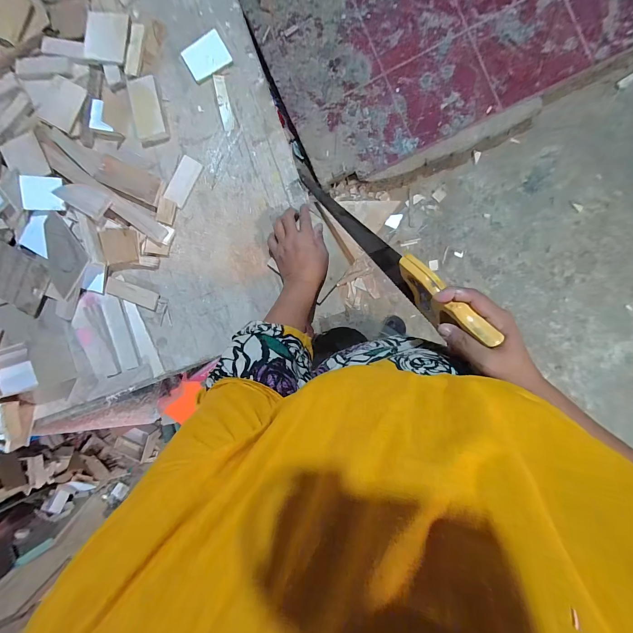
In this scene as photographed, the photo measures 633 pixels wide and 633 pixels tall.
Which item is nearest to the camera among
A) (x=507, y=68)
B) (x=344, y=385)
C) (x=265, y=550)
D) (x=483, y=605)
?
(x=483, y=605)

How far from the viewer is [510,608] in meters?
0.126

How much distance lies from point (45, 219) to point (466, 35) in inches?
51.76

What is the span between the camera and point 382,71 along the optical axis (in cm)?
102.1

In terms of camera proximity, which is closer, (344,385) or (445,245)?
(344,385)

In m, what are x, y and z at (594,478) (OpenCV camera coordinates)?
(0.173, 0.101, 0.184)

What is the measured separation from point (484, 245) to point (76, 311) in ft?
4.149

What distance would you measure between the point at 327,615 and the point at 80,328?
651 millimetres

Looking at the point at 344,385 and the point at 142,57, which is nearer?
the point at 344,385

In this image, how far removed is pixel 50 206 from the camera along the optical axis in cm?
53.1

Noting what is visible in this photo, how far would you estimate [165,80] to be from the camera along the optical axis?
0.529 meters

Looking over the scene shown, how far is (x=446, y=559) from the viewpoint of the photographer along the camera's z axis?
14.2 centimetres

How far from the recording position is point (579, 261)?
1088mm

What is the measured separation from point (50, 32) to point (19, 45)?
57 mm

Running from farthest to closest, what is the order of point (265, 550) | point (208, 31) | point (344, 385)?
point (208, 31) → point (344, 385) → point (265, 550)

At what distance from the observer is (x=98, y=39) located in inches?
20.62

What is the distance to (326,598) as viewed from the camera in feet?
0.439

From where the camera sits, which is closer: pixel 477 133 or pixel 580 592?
pixel 580 592

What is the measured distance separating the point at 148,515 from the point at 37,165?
0.675 m

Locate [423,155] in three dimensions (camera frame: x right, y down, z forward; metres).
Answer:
(0.377, -0.565, 1.040)

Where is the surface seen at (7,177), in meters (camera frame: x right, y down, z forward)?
(-0.546, -0.245, 0.522)

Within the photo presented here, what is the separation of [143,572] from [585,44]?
1544 mm

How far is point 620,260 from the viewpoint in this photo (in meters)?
1.055
